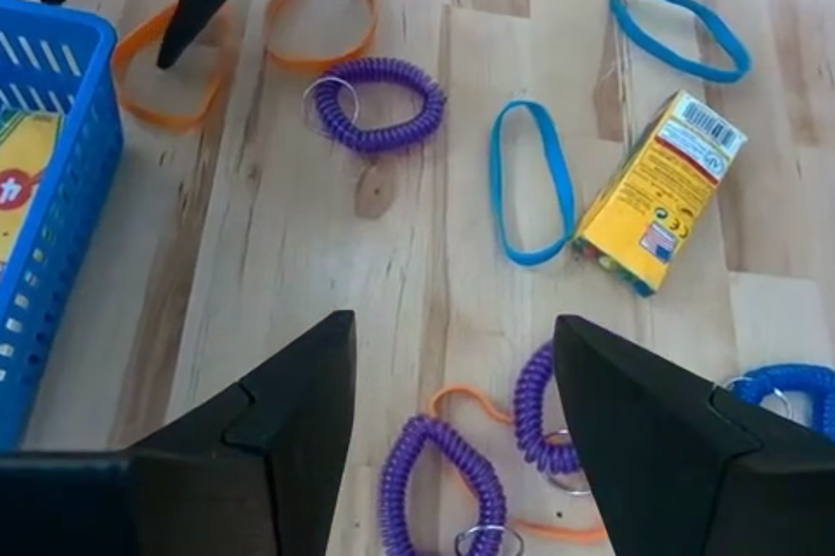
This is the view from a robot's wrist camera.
<question>Which way should the gripper drift, right or left, to bump into the yellow crayon box at <660, 193>?</question>
<answer>right</answer>
<question>If this photo were flipped top-to-bottom, on which side of centre would the yellow crayon box at <660, 193> be: right or left?</question>
<answer>right</answer>
